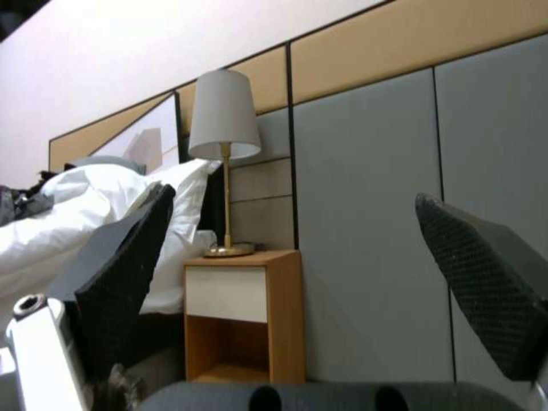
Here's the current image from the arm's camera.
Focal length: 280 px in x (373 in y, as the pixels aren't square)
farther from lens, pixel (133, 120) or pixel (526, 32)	Pixel (133, 120)
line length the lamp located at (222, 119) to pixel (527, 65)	97.9 cm
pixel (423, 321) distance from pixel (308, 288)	42.4 cm
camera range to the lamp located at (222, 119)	105.0 cm
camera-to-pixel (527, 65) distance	82.3 cm
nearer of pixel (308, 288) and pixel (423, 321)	Pixel (423, 321)
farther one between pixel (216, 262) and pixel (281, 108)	Pixel (281, 108)
